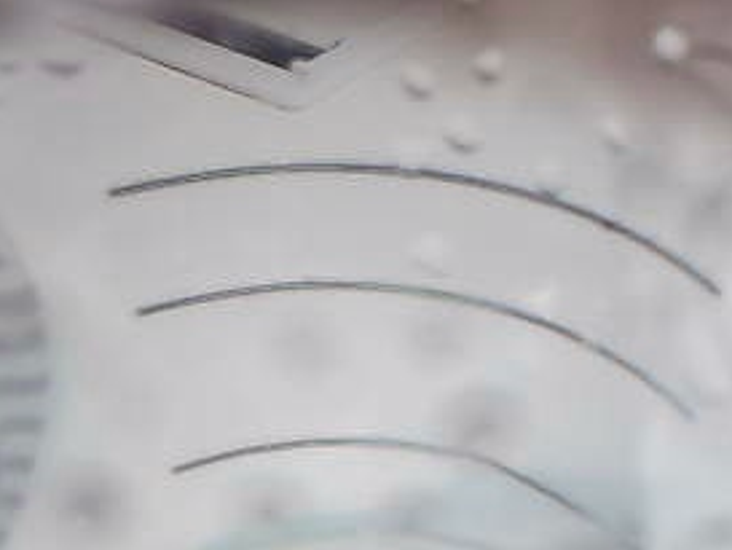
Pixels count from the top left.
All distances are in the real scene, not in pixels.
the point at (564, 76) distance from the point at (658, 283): 7.8cm.
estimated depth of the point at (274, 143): 28.7cm.
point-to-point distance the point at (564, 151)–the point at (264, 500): 11.4cm.
